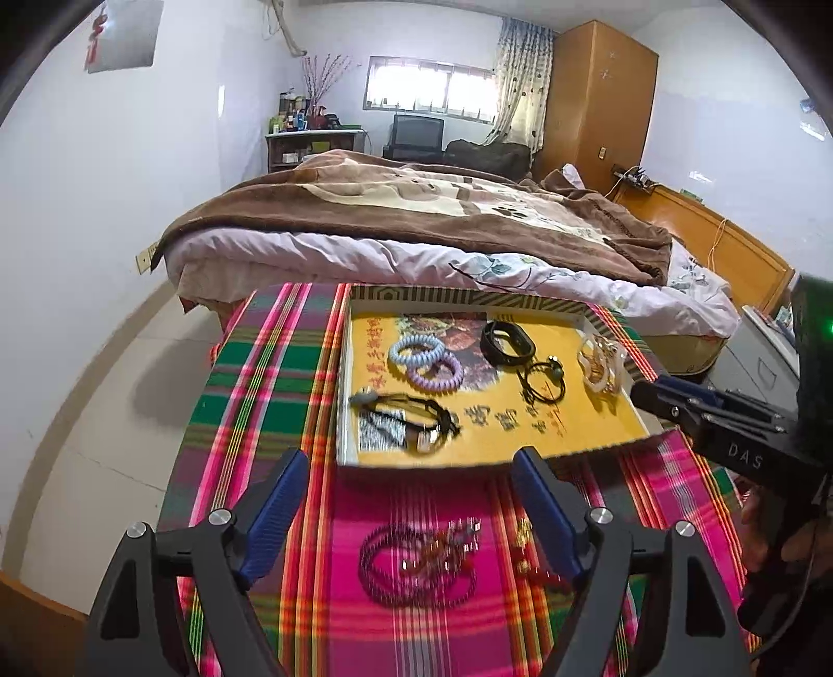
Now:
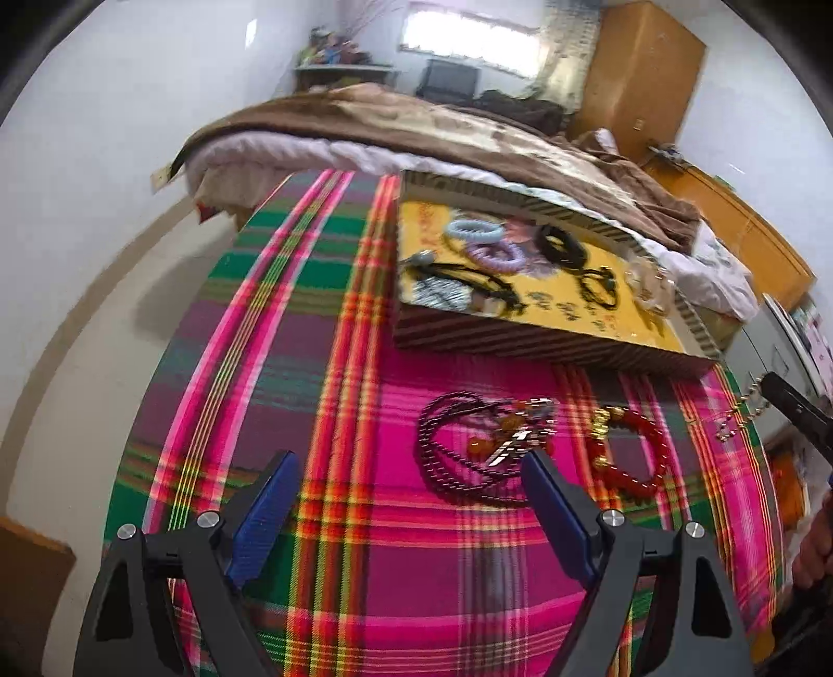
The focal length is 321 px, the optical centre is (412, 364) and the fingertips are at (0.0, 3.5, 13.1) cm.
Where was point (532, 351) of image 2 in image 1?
[462, 477]
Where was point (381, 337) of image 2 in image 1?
[332, 477]
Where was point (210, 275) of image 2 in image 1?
[192, 419]
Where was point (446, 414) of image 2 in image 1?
[384, 543]
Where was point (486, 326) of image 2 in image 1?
[415, 472]
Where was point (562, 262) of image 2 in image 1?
[505, 363]
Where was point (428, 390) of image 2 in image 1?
[370, 522]
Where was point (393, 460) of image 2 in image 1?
[344, 580]
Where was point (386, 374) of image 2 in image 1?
[336, 511]
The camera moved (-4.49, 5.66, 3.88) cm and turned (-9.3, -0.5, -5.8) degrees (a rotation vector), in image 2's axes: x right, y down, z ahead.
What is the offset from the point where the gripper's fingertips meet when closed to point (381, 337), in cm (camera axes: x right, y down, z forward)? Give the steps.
Match in image 1: (332, 477)
Lens distortion: too large to triangulate
Estimated depth: about 19.0 cm
Right of the camera = (x - centre x) * depth / focal length = (381 - 412) * 19.0 / 321 = -1.8 cm
Down from the camera = (y - centre y) * depth / focal length = (337 - 364) * 19.0 / 321 = -1.6 cm
From the fingertips = (right, down, depth) - fingertips = (-1.8, -1.6, 19.0) - (0.0, 3.5, 13.1) = (-1.8, -5.1, 5.9) cm
Between the fingers? no
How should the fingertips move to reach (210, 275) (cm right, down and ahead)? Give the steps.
Match in image 1: (192, 419)
Lens distortion: too large to triangulate
Estimated depth: about 19.8 cm
Right of the camera: about -15.1 cm
Down from the camera: about -6.7 cm
From the fingertips = (right, down, depth) - fingertips = (-15.1, -6.7, 19.8) - (0.0, 3.5, 13.1) = (-15.1, -10.2, 6.7) cm
Between the fingers? no
